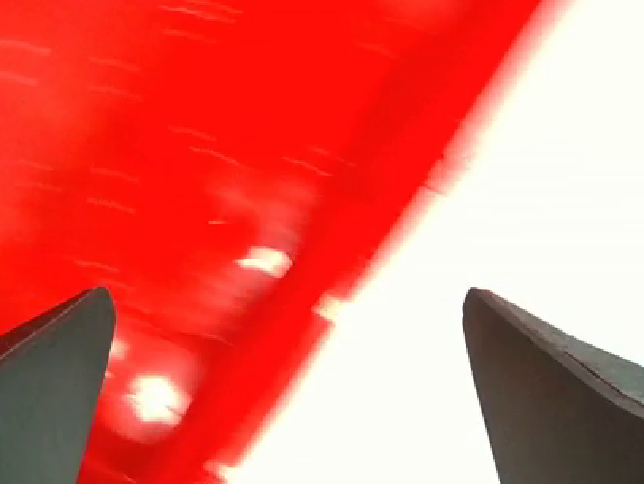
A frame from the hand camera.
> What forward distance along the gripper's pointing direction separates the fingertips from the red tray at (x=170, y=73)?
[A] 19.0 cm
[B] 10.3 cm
A
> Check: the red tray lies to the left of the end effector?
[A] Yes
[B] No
A
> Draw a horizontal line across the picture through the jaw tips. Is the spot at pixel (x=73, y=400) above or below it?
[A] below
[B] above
A
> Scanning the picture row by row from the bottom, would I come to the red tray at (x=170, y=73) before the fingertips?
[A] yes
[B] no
B
